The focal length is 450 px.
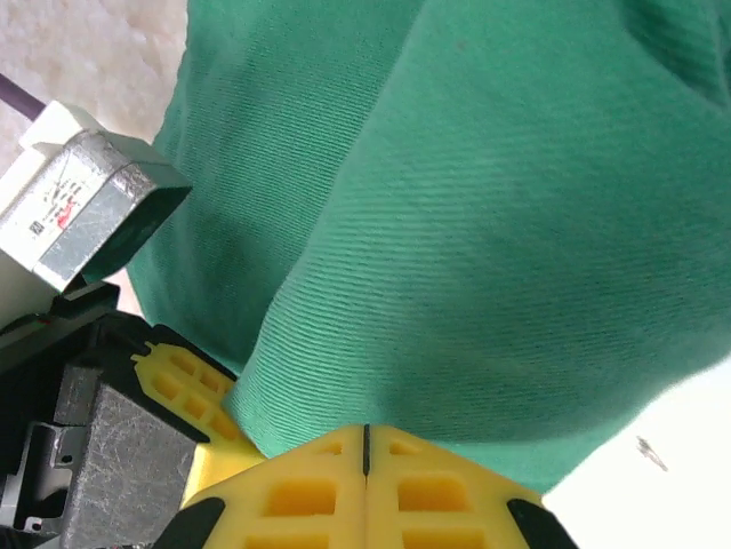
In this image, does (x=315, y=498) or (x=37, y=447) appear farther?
(x=37, y=447)

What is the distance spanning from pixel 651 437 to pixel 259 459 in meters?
0.127

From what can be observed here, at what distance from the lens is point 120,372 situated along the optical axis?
0.457 feet

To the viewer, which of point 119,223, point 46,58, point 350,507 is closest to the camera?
point 350,507

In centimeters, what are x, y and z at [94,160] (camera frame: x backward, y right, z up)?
(-11.8, -7.2, 3.1)

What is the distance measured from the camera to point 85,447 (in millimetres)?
133

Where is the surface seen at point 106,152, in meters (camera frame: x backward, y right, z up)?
(-0.119, -0.069, 0.034)

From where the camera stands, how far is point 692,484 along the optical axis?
0.449ft

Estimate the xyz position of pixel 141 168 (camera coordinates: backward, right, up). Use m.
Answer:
(-0.124, -0.062, 0.031)

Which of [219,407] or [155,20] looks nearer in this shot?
[219,407]

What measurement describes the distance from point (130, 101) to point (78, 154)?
211mm

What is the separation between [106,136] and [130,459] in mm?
94

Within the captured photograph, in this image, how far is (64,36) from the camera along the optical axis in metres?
0.335

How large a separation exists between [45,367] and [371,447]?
0.359 feet

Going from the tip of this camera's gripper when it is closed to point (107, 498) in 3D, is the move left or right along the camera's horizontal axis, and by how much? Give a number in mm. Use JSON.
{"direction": "left", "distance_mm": 79}

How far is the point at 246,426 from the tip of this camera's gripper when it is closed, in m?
0.064

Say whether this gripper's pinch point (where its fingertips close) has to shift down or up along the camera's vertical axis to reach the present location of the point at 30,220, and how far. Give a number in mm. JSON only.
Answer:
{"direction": "up", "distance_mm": 51}

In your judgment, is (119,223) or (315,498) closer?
(315,498)

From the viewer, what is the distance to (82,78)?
1.076 ft

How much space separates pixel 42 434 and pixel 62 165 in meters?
0.082

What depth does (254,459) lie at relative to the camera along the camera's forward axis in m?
0.149

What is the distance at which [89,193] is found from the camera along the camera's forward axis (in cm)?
11.9

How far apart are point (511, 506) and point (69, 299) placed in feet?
0.554

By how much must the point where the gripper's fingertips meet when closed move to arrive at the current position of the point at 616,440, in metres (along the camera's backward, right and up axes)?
(-0.055, 0.083, -0.018)

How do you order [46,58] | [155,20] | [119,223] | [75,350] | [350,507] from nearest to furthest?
[350,507], [119,223], [75,350], [155,20], [46,58]

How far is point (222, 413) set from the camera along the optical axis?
0.510 feet

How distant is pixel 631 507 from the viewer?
14.8cm
